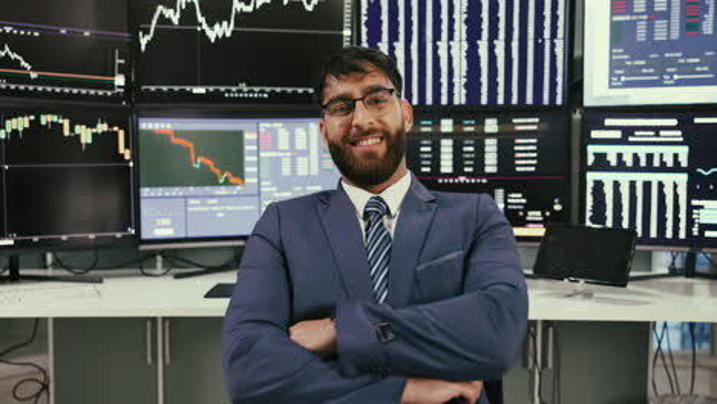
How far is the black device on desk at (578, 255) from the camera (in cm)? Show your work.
Endpoints: (538, 247), (632, 257)
True size ~ 29.5 cm
Size in the image = sqrt((632 - 538)**2 + (257 - 247)**2) = 95 px
Focal length ~ 610 px
Distance from the camera = focal length * true size / size in the image = 610 * 29.5 / 95 = 189.4 cm
